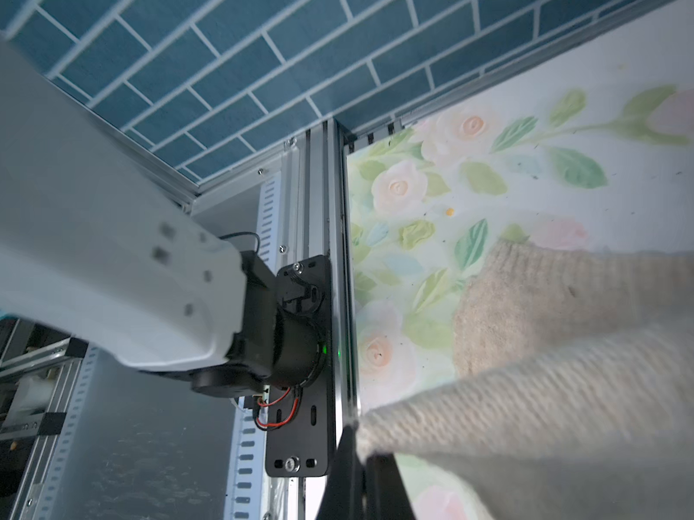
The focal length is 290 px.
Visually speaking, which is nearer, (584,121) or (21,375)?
(584,121)

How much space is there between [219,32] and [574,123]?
0.365 m

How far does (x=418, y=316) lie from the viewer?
258 millimetres

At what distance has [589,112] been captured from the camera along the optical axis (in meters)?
0.254

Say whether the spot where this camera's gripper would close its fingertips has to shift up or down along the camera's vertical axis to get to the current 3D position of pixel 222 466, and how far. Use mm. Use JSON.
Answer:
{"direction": "down", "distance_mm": 145}

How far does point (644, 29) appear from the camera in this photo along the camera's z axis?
10.19 inches

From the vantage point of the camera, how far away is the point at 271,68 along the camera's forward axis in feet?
1.182

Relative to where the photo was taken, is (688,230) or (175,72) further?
(175,72)

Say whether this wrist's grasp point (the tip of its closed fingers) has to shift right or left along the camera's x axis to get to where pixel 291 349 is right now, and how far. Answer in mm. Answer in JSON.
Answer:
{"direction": "left", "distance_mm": 48}

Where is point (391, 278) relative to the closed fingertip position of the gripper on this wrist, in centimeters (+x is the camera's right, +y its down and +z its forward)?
(4.0, -3.6, 19.2)

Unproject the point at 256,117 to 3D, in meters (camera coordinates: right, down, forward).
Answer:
(-0.125, -0.184, 0.415)

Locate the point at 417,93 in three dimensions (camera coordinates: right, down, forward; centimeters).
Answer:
(9.4, -20.6, 39.1)

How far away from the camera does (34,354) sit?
0.556 m

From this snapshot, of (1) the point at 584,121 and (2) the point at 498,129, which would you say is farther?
(2) the point at 498,129

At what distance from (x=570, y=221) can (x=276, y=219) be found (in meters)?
0.324

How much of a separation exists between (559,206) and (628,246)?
5.3cm

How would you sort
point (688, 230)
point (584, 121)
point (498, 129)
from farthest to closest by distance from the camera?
point (498, 129)
point (584, 121)
point (688, 230)

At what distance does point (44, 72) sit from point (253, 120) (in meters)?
0.232

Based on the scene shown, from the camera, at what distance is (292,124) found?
42.7cm

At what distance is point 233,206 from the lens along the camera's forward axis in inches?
18.21

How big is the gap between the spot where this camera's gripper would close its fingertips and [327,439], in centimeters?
17.9

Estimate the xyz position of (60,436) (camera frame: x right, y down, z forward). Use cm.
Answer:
(-44.1, 25.3, 45.5)

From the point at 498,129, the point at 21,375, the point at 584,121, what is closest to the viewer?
the point at 584,121

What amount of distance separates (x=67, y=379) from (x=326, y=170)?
551 mm

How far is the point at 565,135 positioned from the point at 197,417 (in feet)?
1.520

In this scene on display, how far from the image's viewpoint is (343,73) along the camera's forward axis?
36.6cm

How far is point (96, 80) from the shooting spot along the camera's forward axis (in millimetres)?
366
